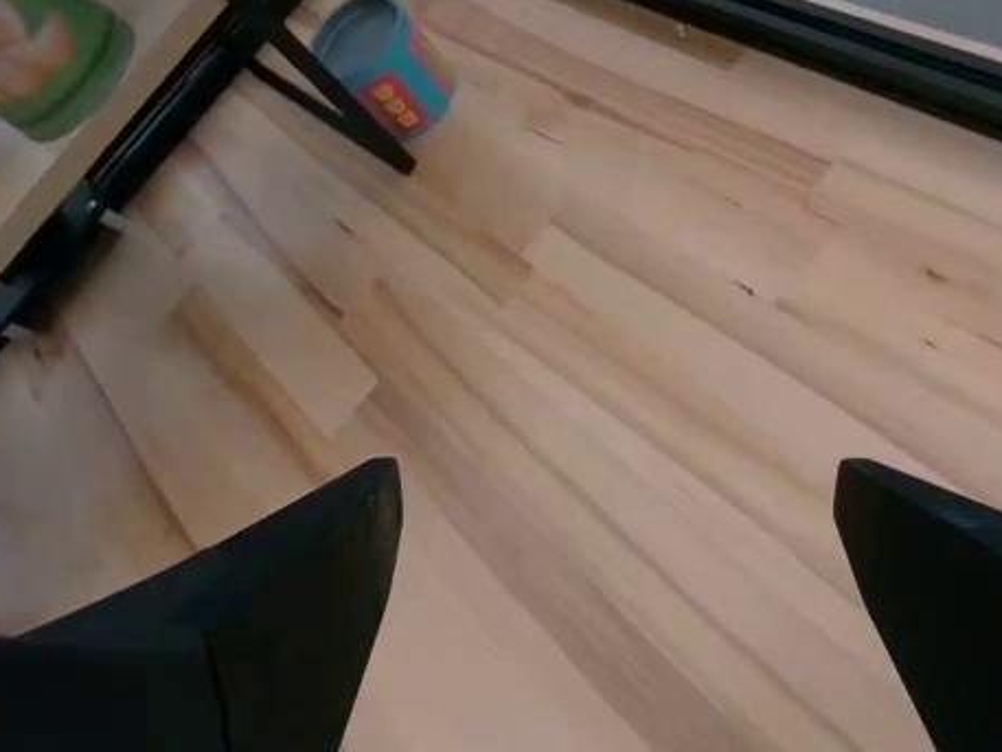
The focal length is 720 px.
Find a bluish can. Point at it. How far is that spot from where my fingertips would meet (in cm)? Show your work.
Where the fingertips would meet: pixel (631, 485), depth ~ 10.9 cm
Bluish can: pixel (376, 51), depth ~ 38.8 cm
Forward = object depth - fingertip depth = 38.8 - 10.9 = 27.9 cm
Right of the fingertips ~ -11.2 cm
Down from the fingertips ~ -18.9 cm
Distance = sqrt(forward**2 + right**2 + down**2) = sqrt(27.9**2 + (-11.2)**2 + (-18.9)**2) = 35.5 cm
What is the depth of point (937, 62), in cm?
30.1
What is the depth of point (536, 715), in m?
0.281
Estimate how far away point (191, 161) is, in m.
0.524
